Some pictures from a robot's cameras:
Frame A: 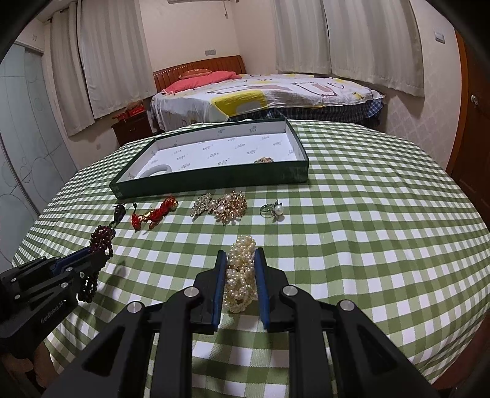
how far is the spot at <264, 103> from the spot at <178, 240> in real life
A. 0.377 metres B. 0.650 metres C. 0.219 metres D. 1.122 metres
B.

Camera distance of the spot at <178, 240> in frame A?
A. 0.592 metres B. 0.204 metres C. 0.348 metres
B.

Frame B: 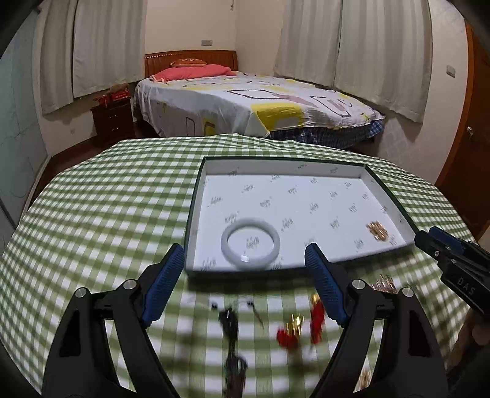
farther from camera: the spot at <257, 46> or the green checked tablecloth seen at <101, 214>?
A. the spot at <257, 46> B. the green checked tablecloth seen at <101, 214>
A.

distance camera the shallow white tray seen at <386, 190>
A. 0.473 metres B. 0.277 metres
B.

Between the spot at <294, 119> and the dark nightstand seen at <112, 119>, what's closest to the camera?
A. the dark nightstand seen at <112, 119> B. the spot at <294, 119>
B.

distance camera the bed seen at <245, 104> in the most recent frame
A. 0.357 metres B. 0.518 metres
B.

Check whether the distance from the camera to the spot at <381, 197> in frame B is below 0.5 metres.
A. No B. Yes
B.

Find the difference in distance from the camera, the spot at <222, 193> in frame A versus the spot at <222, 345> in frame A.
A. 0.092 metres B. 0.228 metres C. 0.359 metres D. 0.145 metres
D.

